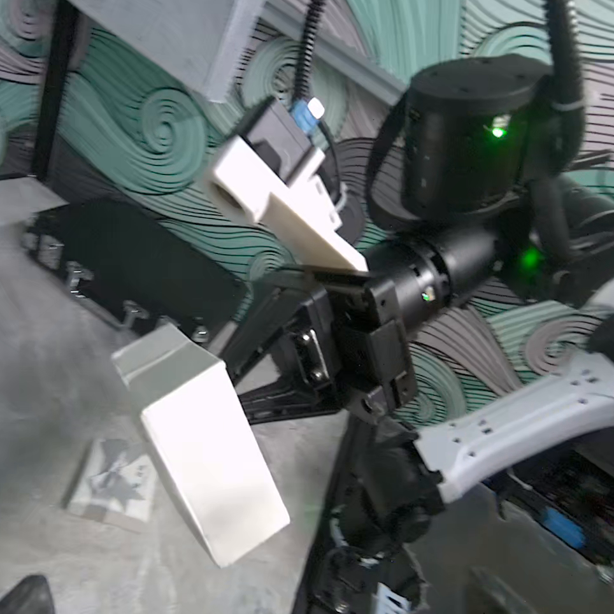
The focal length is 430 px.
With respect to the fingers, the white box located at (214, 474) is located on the left.
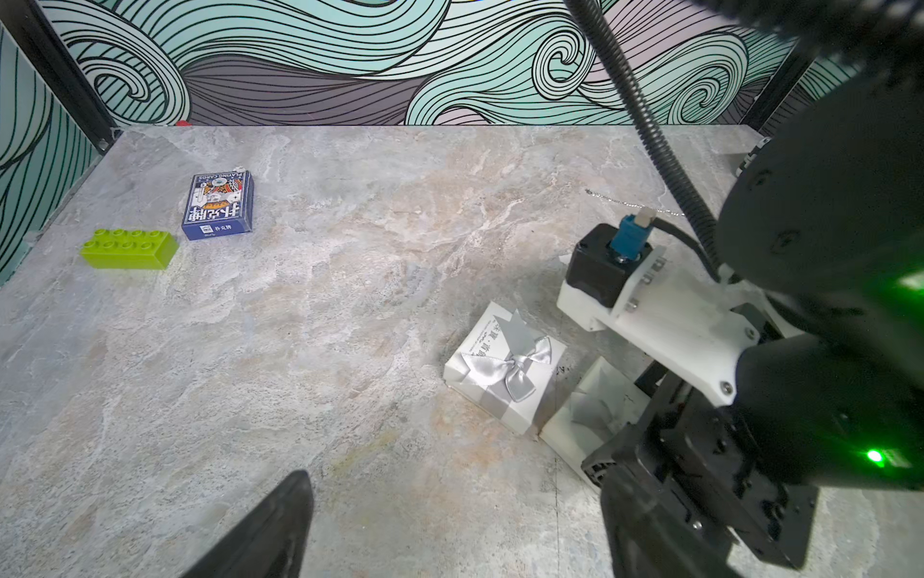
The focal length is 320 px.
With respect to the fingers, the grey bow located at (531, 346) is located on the right.
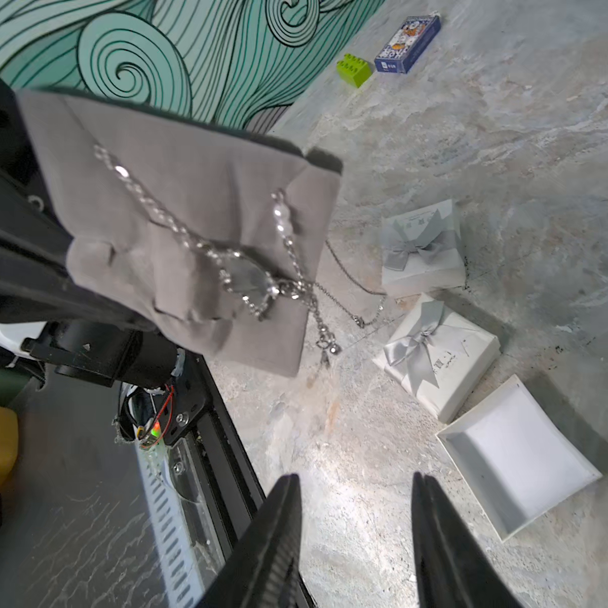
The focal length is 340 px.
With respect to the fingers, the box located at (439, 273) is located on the right.
